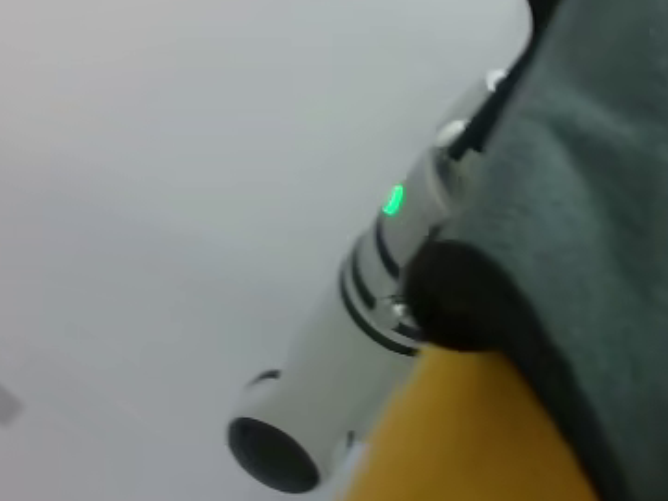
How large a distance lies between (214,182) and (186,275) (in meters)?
0.070

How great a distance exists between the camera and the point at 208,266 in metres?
0.809

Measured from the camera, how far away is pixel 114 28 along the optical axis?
816 mm

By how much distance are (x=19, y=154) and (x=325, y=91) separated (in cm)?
21.9

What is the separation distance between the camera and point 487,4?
0.844m

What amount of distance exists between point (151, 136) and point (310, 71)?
12.4cm

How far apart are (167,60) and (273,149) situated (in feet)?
0.317

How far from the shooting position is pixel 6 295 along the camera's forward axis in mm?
786

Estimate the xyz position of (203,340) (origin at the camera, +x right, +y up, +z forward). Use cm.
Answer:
(-9.2, -6.4, 80.2)

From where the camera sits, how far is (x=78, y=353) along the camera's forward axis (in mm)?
787

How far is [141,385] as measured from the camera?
790 millimetres

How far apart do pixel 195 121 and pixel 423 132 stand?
166 millimetres

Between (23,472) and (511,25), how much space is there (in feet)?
1.545

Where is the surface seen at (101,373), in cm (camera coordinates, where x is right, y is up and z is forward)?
(-16.0, -8.6, 78.7)

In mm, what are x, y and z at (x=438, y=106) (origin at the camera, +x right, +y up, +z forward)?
(77, 106, 836)

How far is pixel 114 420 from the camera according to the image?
0.784 m

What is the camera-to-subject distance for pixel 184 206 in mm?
812

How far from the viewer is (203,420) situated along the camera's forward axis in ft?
2.603
